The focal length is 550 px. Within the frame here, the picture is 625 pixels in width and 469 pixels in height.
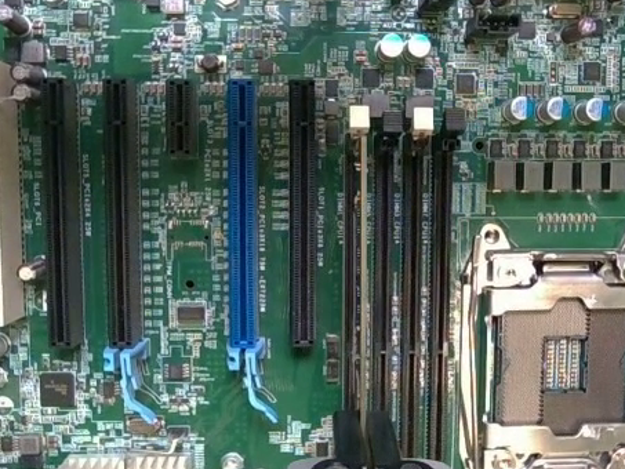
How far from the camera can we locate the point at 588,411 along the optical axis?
200mm

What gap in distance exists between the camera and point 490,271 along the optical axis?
0.19m

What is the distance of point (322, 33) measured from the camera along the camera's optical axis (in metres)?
0.19

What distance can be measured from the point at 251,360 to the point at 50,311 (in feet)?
0.23

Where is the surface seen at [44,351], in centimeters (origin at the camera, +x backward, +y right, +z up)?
(-19.4, -9.5, -4.1)

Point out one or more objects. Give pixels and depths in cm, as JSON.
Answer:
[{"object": "green motherboard", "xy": [199, 260], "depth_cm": 19.3}, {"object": "open metal CPU socket", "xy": [564, 360], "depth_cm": 19.8}]

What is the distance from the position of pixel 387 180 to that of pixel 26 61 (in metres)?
0.13

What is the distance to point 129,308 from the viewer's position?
0.19 meters

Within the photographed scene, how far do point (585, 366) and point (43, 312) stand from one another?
0.647ft

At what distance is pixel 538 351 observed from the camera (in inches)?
7.77

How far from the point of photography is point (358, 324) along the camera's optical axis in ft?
0.64

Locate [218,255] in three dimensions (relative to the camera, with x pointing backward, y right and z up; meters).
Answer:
(-0.193, -0.033, -0.008)

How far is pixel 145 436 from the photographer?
0.649ft

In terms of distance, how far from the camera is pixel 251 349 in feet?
0.61

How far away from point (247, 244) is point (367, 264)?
4.2 cm
